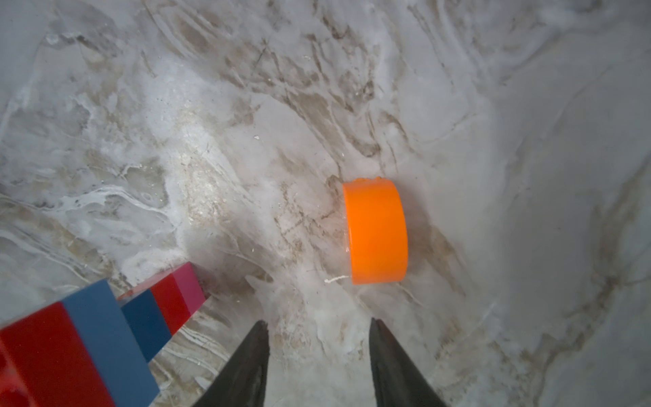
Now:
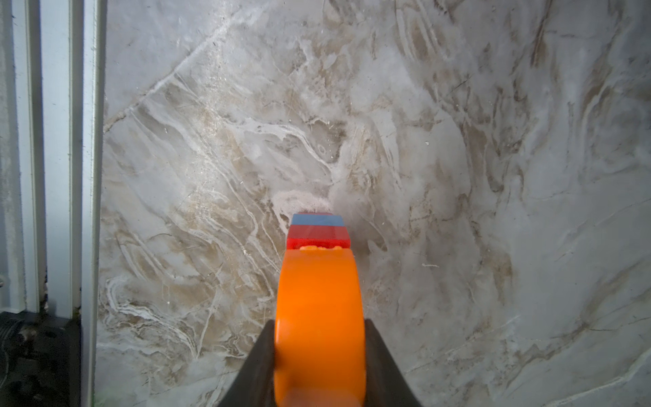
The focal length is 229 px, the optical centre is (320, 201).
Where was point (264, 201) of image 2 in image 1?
[116, 277]
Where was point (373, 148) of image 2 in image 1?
[200, 171]
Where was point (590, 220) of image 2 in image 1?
[529, 135]
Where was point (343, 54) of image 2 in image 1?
[122, 88]
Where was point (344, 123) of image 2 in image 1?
[156, 158]
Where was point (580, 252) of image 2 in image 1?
[540, 183]
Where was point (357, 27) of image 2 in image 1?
[123, 56]
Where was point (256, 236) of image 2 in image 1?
hidden
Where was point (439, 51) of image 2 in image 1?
[219, 33]
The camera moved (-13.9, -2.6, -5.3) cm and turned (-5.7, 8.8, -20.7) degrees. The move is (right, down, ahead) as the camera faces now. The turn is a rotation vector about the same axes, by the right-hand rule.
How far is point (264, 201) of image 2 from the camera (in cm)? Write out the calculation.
In image 1: (116, 277)
Lens distortion: small
With the camera's turn undone = (116, 277) rotated by (5.7, -8.8, 20.7) degrees = (33, 169)
Parallax in x = 33 − 264 = -231 px
Pixels from centre = 33 − 320 = -287 px
Depth = (focal length × move right − pixels from centre × move ahead) / parallax = (229 × (-13.9) − (-287) × (-5.3)) / (-231) = (-3183.1 − 1521.1) / (-231) = -4704.2 / (-231) = 20.4 cm
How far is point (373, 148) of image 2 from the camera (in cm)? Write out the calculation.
In image 1: (200, 171)
Lens distortion: small
With the camera's turn undone = (200, 171) rotated by (5.7, -8.8, 20.7) degrees = (173, 91)
Parallax in x = 173 − 373 = -200 px
Pixels from centre = 173 − 320 = -147 px
Depth = (focal length × move right − pixels from centre × move ahead) / parallax = (229 × (-13.9) − (-147) × (-5.3)) / (-200) = (-3183.1 − 779.1) / (-200) = -3962.2 / (-200) = 19.8 cm
